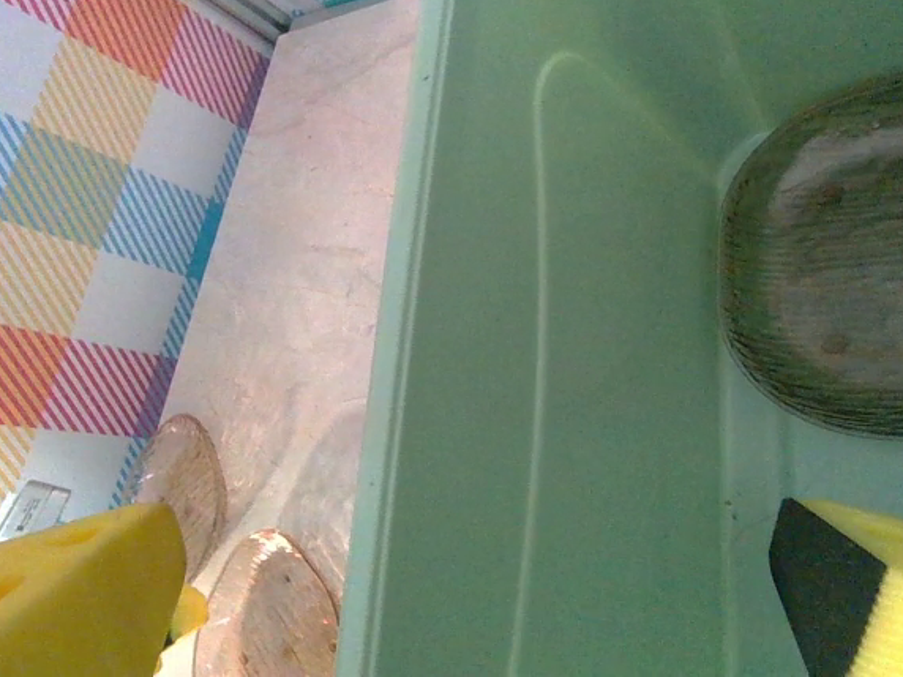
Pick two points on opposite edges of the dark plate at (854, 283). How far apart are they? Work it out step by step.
True span ~ 14.1 cm
Opposite edges: (850, 87), (850, 431)
Span in the image = 431 - 87 = 344 px
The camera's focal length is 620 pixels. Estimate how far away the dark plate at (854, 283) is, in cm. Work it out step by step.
Distance = focal length * true span / span in the image = 620 * 14.1 / 344 = 25.4 cm
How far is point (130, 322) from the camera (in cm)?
62.2
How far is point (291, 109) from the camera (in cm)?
58.3
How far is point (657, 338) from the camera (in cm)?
23.8
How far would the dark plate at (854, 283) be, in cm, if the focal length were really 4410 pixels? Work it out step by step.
Distance = focal length * true span / span in the image = 4410 * 14.1 / 344 = 180.8 cm
